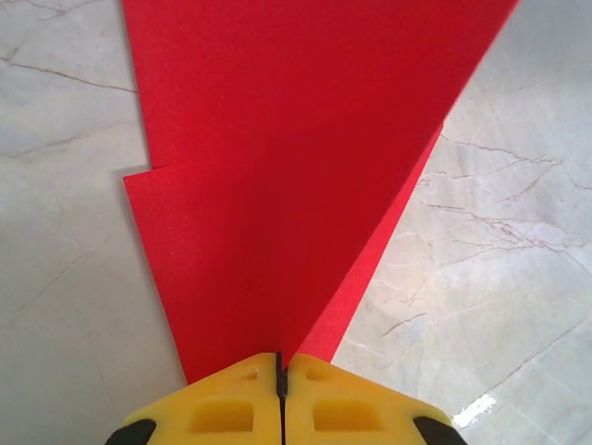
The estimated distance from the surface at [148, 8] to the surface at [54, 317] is 0.066 m.
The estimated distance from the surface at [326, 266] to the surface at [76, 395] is 0.063 m.
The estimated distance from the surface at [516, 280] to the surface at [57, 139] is 0.156 m.
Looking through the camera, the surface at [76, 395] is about 0.075 m away.
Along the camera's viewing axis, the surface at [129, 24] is 0.082 m out.
